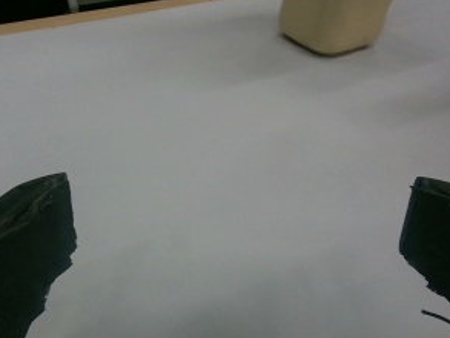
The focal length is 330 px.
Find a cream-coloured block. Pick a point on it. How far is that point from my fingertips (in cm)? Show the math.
Where the fingertips would meet: pixel (234, 197), depth ~ 11.4 cm
Cream-coloured block: pixel (330, 19), depth ~ 29.4 cm
Ahead = object depth - fingertip depth = 29.4 - 11.4 = 18.0 cm
Right of the fingertips ~ 10.1 cm
Down from the fingertips ~ -14.6 cm
Distance = sqrt(ahead**2 + right**2 + down**2) = sqrt(18.0**2 + 10.1**2 + (-14.6)**2) = 25.3 cm
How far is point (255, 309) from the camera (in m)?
0.145
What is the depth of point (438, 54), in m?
0.328
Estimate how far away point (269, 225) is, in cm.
17.8
